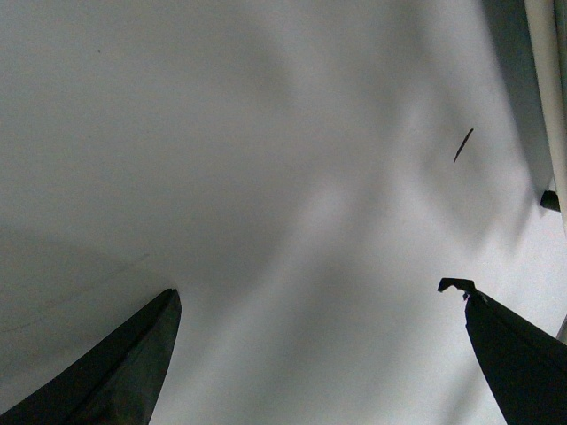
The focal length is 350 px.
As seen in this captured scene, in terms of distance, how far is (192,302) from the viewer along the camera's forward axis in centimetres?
10.4

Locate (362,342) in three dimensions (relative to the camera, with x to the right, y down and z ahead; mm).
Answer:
(40, 62, 176)

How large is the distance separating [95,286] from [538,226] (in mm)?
376

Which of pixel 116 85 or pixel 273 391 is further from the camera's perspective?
pixel 273 391

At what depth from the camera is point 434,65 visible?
0.149 metres

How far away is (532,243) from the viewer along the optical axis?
1.096ft

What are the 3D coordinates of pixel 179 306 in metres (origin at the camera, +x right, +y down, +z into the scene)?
(-0.029, 0.025, 0.097)

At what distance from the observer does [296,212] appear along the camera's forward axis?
0.395ft

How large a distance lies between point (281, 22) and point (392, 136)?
0.222 ft

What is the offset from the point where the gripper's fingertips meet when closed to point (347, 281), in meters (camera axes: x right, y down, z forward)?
(0.019, 0.006, 0.050)

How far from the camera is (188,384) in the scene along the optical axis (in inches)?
4.33

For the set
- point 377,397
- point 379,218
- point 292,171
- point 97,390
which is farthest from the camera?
point 377,397

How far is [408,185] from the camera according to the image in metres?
0.162

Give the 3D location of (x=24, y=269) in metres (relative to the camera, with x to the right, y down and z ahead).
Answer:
(-0.056, 0.011, 0.076)

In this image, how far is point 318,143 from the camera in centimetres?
11.8

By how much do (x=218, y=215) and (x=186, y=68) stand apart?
0.129ft

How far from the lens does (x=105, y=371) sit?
0.068m

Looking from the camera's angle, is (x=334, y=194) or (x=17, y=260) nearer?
(x=17, y=260)

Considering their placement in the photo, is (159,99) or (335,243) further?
(335,243)

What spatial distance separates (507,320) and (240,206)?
0.075 metres

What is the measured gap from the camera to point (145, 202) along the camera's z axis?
0.088 metres

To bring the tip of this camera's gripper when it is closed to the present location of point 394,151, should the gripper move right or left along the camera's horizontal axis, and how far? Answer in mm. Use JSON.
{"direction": "right", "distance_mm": 38}

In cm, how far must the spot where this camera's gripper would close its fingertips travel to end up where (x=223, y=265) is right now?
2.8

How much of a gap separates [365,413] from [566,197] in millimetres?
202

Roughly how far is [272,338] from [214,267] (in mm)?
42

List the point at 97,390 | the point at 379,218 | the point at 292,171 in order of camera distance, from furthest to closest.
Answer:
the point at 379,218 → the point at 292,171 → the point at 97,390

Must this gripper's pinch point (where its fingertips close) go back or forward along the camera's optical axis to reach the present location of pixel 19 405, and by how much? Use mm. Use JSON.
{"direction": "back", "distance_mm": 41}
